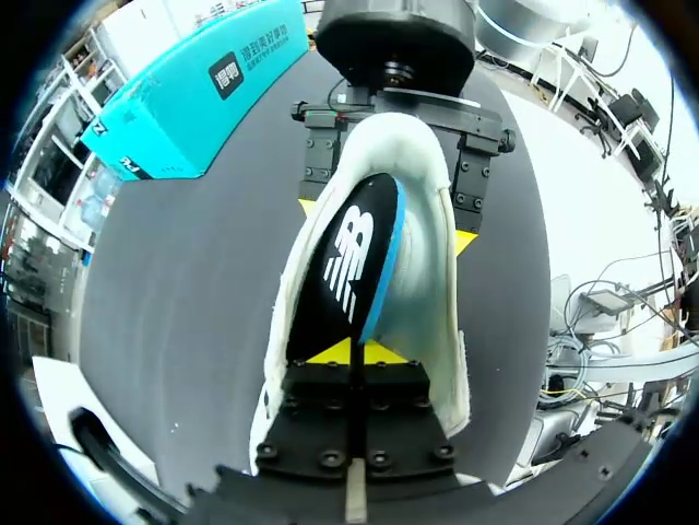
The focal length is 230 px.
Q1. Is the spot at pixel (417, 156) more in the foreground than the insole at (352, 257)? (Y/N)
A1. Y.

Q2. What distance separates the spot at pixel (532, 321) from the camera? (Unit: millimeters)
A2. 162 millimeters from the camera.

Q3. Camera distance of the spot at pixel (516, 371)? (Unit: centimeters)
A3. It's 14.9 centimeters away.

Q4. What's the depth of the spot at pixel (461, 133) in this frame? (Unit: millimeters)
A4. That's 112 millimeters.

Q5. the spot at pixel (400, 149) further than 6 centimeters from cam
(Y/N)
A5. Y.

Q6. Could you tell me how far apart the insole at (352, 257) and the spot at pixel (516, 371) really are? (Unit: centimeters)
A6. About 17.8 centimeters.

